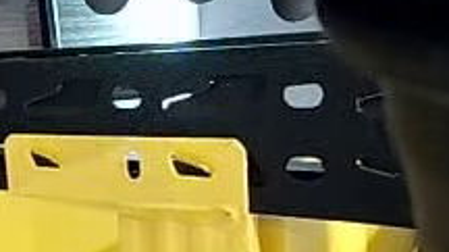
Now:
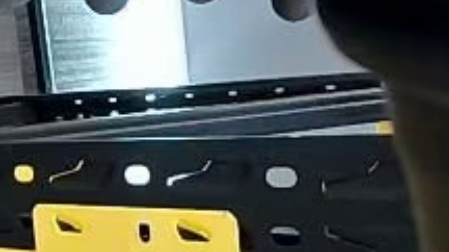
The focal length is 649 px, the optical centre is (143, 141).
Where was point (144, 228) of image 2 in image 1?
[133, 161]
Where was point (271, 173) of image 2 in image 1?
[290, 91]
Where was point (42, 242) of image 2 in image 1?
[15, 179]
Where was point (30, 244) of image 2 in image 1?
[2, 182]
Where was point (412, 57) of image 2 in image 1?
on the gripper
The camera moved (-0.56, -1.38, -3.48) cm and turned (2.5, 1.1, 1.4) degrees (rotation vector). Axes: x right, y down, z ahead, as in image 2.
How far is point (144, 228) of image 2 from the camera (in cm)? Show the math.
Match in image 1: (133, 161)
Lens distortion: small
Corrected for the turn = (133, 161) rotated by (-2.5, -1.1, -1.4) degrees = (121, 190)
Disparity in y = 190 - 228 = -38 px
Pixels from centre = 190 - 141 = 49 px
Depth = (focal length * move down - pixels from centre * move ahead) / disparity = (649 * (-1.38) - 49 * (-3.48)) / (-38) = (-895.62 - (-170.52)) / (-38) = -725.1 / (-38) = 19.1 cm
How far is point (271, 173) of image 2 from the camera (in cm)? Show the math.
Match in image 1: (290, 91)
Lens distortion: small
Corrected for the turn = (290, 91) rotated by (-2.5, -1.1, -1.4) degrees = (276, 116)
Disparity in y = 116 - 173 = -57 px
Pixels from centre = 116 - 141 = -25 px
Depth = (focal length * move down - pixels from centre * move ahead) / disparity = (649 * (-1.38) - (-25) * (-3.48)) / (-57) = (-895.62 - 87) / (-57) = -982.62 / (-57) = 17.2 cm
